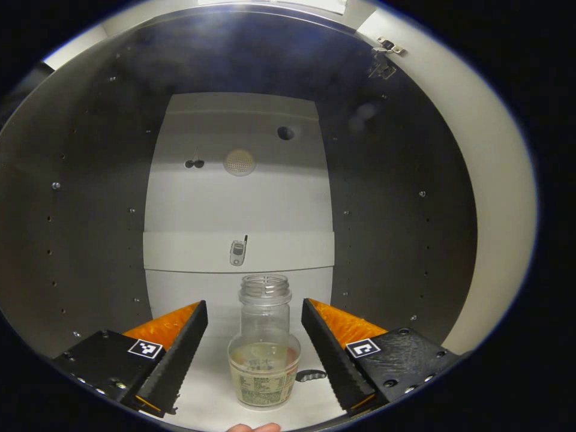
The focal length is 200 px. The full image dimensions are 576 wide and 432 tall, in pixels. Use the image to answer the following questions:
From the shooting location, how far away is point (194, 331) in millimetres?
93

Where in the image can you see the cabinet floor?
(204,390)

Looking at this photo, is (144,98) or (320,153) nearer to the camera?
(144,98)

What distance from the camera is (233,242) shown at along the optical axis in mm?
292

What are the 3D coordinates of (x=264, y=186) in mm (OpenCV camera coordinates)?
(-40, -58, 323)

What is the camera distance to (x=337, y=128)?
31.5cm

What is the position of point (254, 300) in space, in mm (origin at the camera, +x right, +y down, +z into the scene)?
(-20, 61, 111)

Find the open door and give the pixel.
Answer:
(495, 198)

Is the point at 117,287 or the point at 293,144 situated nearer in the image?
the point at 117,287

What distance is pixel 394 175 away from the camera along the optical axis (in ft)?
0.655

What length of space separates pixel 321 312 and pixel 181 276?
242mm

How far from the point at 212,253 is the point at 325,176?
25.9cm

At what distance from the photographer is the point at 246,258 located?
0.965ft

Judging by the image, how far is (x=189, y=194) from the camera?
284 millimetres

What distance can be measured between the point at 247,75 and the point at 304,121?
16.7cm

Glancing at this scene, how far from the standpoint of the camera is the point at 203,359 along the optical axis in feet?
0.782

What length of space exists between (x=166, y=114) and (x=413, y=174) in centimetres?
44.6

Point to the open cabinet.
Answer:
[57, 198]

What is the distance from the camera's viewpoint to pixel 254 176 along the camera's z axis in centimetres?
32.1

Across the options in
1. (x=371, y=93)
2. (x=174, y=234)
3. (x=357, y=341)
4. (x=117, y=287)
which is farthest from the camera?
(x=174, y=234)
